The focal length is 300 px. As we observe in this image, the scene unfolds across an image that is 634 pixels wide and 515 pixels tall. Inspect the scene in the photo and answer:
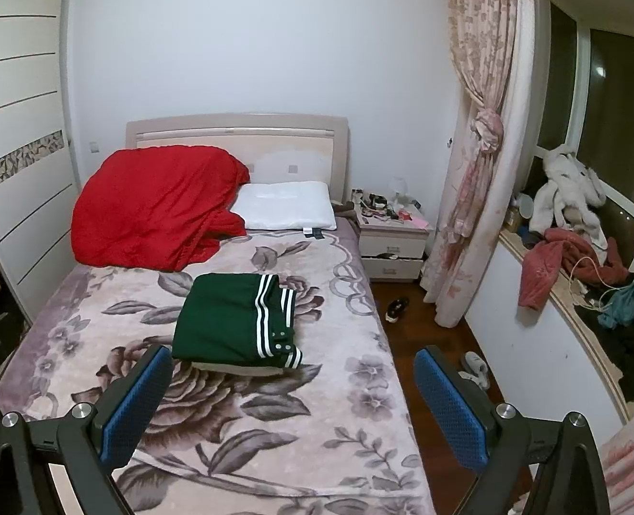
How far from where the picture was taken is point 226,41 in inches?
50.72

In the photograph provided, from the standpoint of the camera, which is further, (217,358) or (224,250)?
(224,250)

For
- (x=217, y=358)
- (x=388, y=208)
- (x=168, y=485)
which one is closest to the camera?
(x=168, y=485)

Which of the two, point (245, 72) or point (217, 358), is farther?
point (245, 72)

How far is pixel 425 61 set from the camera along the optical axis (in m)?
1.429

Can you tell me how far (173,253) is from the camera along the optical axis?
1.237m

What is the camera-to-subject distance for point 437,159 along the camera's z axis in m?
1.806

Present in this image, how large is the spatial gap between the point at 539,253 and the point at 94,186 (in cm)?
237.7

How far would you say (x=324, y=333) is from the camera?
114.3 centimetres

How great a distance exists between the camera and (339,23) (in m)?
1.291

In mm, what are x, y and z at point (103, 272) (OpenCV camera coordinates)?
(-1026, 66, 1149)

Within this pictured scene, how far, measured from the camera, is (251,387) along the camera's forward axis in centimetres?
88.5

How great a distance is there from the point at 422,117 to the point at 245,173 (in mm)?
1181

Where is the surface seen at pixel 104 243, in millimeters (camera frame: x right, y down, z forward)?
(-1040, -74, 1176)

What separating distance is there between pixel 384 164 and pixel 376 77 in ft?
1.866

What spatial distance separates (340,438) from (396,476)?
0.731ft

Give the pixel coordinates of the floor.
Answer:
(410, 326)

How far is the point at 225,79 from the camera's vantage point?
55.97 inches
